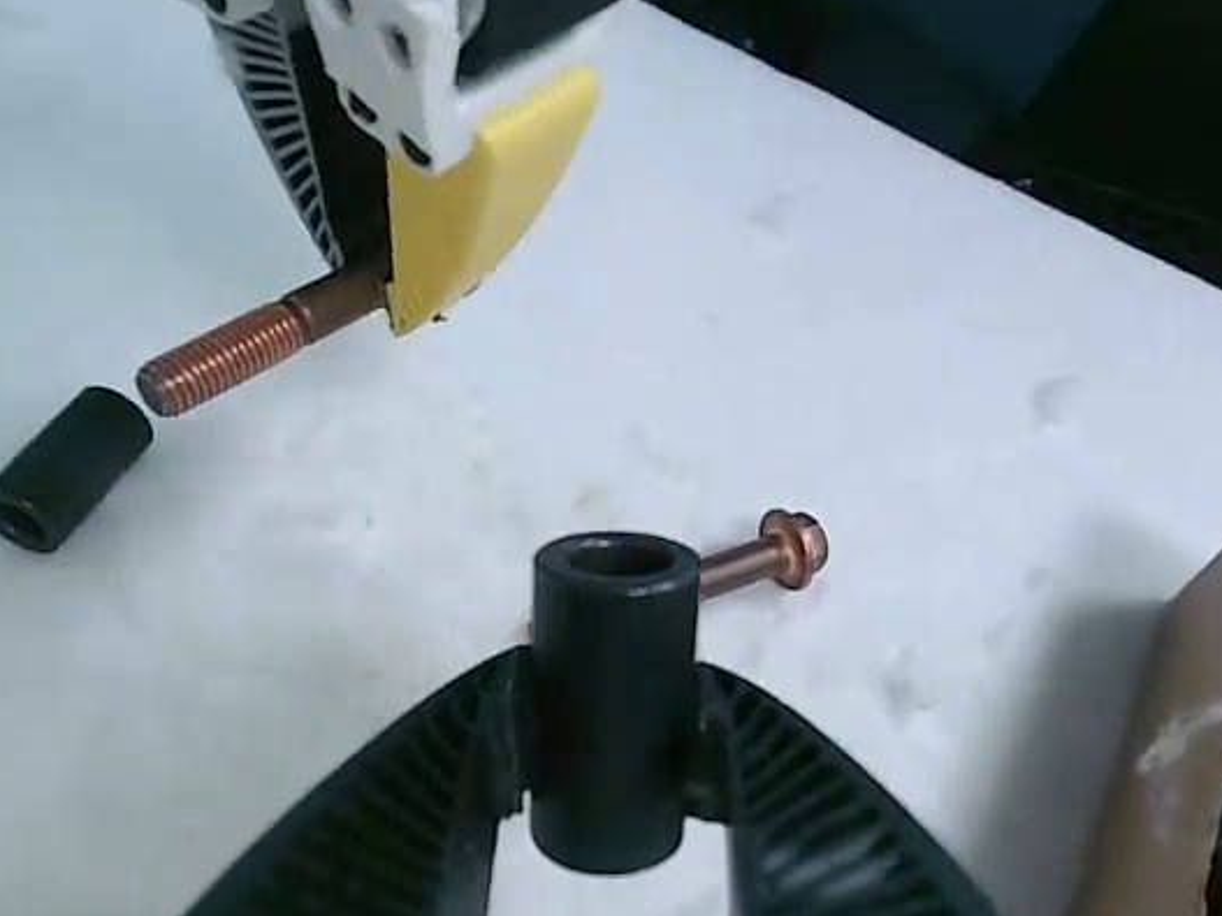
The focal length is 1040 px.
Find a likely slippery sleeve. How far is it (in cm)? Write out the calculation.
Position in the image: (611, 715)
Opposite edges: (611, 875), (617, 534)
Size in pixels = sqrt((617 - 611)^2 + (875 - 534)^2) = 341 px
Physical size ≈ 4.4 cm
Distance = focal length * physical size / size in pixels = 1040 * 4.4 / 341 = 13.4 cm
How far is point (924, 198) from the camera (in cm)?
38.9
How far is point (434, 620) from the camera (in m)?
0.229
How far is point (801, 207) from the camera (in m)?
0.367
